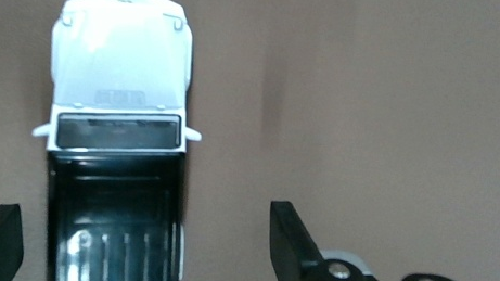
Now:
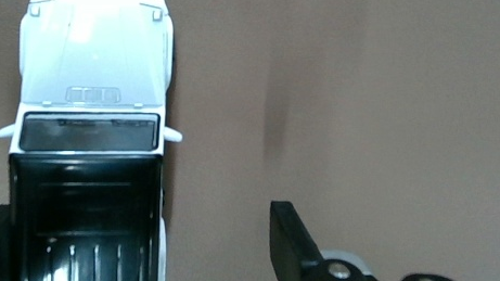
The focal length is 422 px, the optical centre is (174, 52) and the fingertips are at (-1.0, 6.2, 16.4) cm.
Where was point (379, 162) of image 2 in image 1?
[373, 154]
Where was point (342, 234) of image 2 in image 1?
[339, 227]
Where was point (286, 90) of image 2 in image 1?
[283, 85]
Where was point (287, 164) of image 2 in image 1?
[286, 156]
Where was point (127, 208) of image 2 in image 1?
[153, 200]
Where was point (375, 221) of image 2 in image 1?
[371, 214]
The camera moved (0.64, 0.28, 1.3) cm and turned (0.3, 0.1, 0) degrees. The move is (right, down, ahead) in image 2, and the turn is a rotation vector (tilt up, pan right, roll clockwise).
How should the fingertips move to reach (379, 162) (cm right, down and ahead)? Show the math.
In image 1: (373, 154)
Lens distortion: small
With the camera's turn undone = (373, 154) rotated by (-0.3, -0.1, 0) degrees = (372, 156)
Parallax in x = 372 - 379 = -7 px, too small to triangulate
Estimated depth ~ 18.2 cm
Right of the camera = (x - centre x) * depth / focal length = (379 - 174) * 18.2 / 422 = 8.8 cm
Down from the camera = (y - centre y) * depth / focal length = (162 - 52) * 18.2 / 422 = 4.7 cm
Offset = (right, down, depth) - fingertips = (8.8, 4.7, 18.2) - (-1.0, 6.2, 16.4) = (9.8, -1.5, 1.8) cm
Is that point where the fingertips would close? no
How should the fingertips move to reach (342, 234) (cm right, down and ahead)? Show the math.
In image 1: (339, 227)
Lens distortion: small
With the camera's turn undone = (339, 227) rotated by (-0.3, -0.1, 0) degrees = (339, 229)
Parallax in y = 229 - 234 = -5 px, too small to triangulate
Estimated depth ~ 18.3 cm
Right of the camera = (x - centre x) * depth / focal length = (342 - 174) * 18.3 / 422 = 7.3 cm
Down from the camera = (y - centre y) * depth / focal length = (234 - 52) * 18.3 / 422 = 7.9 cm
Offset = (right, down, depth) - fingertips = (7.3, 7.9, 18.3) - (-1.0, 6.2, 16.4) = (8.3, 1.7, 1.9) cm
Is that point where the fingertips would close? no
